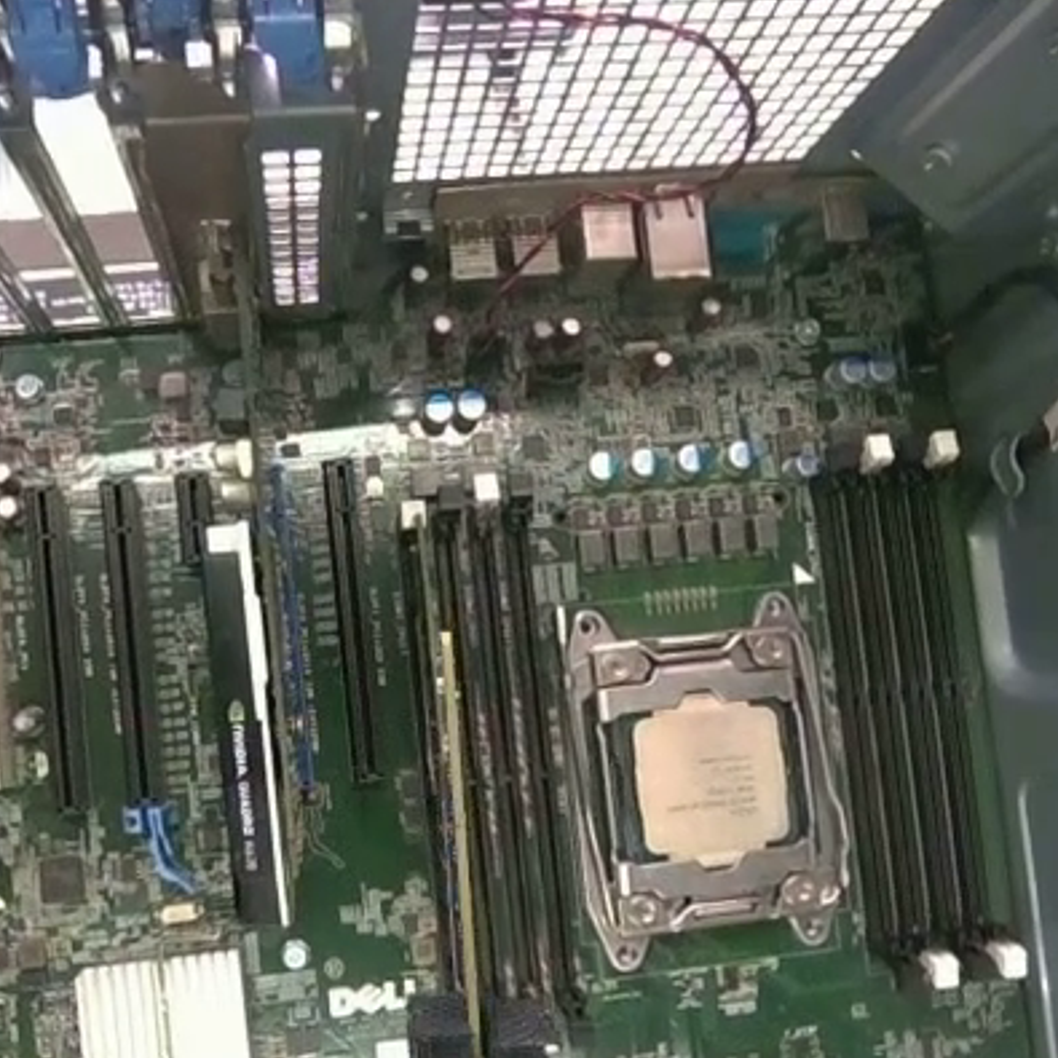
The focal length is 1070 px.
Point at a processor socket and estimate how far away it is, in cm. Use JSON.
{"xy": [711, 812], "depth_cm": 30.0}
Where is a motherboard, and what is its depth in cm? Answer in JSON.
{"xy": [395, 657], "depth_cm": 30.2}
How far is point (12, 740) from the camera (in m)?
0.288
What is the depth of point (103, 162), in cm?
21.2
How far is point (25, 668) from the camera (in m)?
0.292
